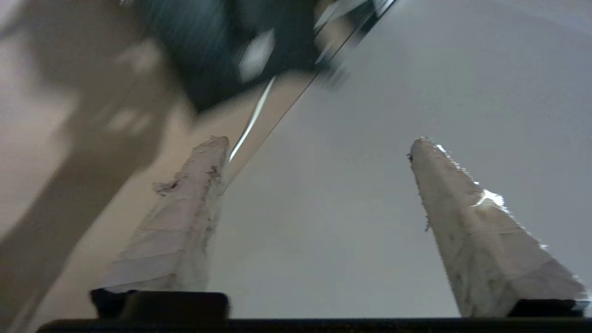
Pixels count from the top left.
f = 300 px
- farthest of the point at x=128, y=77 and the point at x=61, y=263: point at x=61, y=263
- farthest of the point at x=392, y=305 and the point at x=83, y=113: point at x=392, y=305
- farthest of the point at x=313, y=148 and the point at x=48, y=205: point at x=313, y=148
